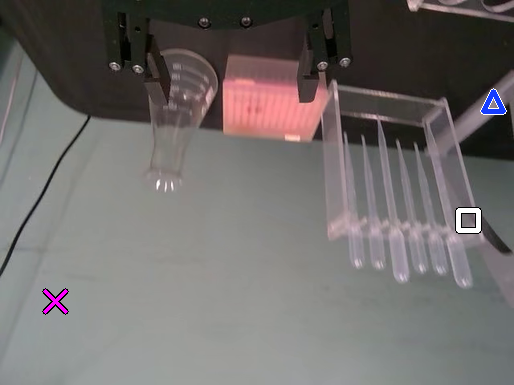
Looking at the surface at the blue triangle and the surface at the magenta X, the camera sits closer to the surface at the blue triangle.
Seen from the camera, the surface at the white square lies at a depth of 337 mm.
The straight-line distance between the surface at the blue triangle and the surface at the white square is 166 mm.
